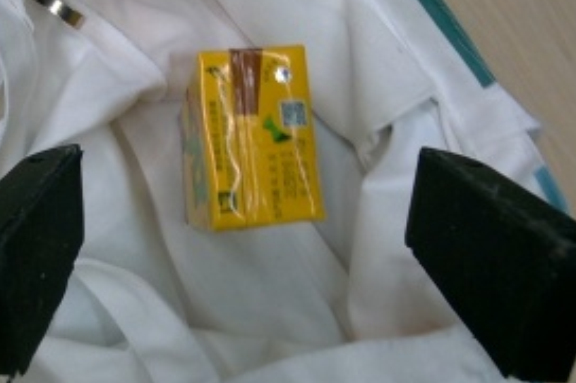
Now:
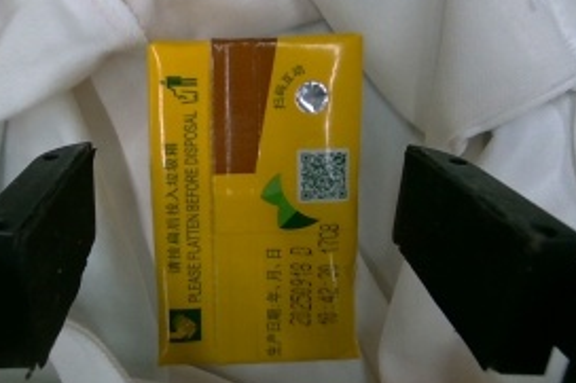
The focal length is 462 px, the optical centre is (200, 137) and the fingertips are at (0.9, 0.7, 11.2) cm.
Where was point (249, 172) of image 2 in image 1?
[255, 113]
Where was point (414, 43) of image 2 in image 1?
[337, 82]
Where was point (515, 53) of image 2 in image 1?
[396, 78]
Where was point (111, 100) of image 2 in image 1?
[133, 136]
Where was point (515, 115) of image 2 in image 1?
[403, 113]
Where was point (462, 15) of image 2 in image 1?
[362, 59]
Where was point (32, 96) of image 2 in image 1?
[93, 120]
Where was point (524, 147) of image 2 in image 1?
[416, 137]
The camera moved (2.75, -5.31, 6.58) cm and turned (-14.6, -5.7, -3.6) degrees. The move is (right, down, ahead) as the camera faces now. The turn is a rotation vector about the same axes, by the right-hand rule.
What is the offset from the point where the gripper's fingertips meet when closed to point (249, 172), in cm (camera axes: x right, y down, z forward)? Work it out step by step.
Same point in image 1: (255, 113)
Lens distortion: small
Corrected for the turn = (255, 113) rotated by (14.6, 5.7, 3.6) degrees = (312, -6)
Parallax in y = -6 - 172 = -178 px
Pixels from centre = -6 - 137 = -143 px
Depth = (focal length * move down - pixels from centre * move ahead) / parallax = (462 * (-5.31) - (-143) * 6.58) / (-178) = (-2453.22 - (-940.94)) / (-178) = -1512.28 / (-178) = 8.5 cm
Right of the camera = (x - centre x) * depth / focal length = (249 - 200) * 8.5 / 462 = 0.9 cm
Down from the camera = (y - centre y) * depth / focal length = (172 - 137) * 8.5 / 462 = 0.6 cm
From the fingertips = (right, down, depth) - fingertips = (0.9, 0.6, 8.5) - (0.9, 0.7, 11.2) = (0.0, -0.1, -2.7) cm
Is that point where the fingertips would close? maybe
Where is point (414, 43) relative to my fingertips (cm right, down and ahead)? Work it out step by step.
Same point in image 1: (337, 82)
Lens distortion: small
Corrected for the turn = (337, 82) rotated by (14.6, 5.7, 3.6) degrees = (407, -37)
Parallax in y = -37 - 43 = -80 px
Pixels from centre = -37 - 137 = -174 px
Depth = (focal length * move down - pixels from centre * move ahead) / parallax = (462 * (-5.31) - (-174) * 6.58) / (-80) = (-2453.22 - (-1144.92)) / (-80) = -1308.3 / (-80) = 16.4 cm
Right of the camera = (x - centre x) * depth / focal length = (414 - 200) * 16.4 / 462 = 7.6 cm
Down from the camera = (y - centre y) * depth / focal length = (43 - 137) * 16.4 / 462 = -3.3 cm
From the fingertips = (right, down, depth) - fingertips = (7.6, -3.3, 16.4) - (0.9, 0.7, 11.2) = (6.7, -4.0, 5.2) cm
Is that point where the fingertips would close? no
